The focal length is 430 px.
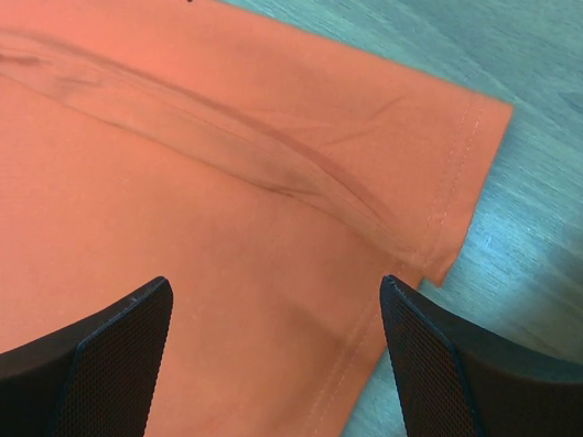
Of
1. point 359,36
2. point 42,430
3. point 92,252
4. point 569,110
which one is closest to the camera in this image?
point 42,430

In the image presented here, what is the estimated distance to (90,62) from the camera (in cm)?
23.4

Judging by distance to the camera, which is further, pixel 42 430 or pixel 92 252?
pixel 92 252

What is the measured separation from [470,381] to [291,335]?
0.490 feet

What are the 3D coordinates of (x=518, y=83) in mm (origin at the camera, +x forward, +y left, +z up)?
(192, -101, 60)

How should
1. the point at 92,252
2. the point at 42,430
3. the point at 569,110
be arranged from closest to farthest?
1. the point at 42,430
2. the point at 569,110
3. the point at 92,252

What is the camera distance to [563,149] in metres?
0.189

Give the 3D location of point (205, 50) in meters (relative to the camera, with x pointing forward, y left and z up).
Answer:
(0.221, 0.044, 0.086)

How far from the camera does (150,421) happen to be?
0.239 m

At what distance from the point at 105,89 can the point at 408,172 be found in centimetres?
16.5

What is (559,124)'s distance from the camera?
0.619 feet

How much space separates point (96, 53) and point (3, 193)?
103 millimetres

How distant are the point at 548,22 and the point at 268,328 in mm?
191

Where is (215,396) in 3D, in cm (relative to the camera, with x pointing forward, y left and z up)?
(22.8, 4.1, -9.6)

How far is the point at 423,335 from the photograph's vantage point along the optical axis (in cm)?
10.2

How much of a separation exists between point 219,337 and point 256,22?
161 mm

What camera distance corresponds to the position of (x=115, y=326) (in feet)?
0.335

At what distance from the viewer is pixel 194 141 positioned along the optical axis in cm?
21.9

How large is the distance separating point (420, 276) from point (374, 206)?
1.55 inches

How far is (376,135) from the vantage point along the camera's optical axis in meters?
0.206

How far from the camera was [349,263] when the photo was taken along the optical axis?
0.210m

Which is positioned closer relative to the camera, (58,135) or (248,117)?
(248,117)

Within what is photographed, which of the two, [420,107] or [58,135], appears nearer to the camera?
[420,107]
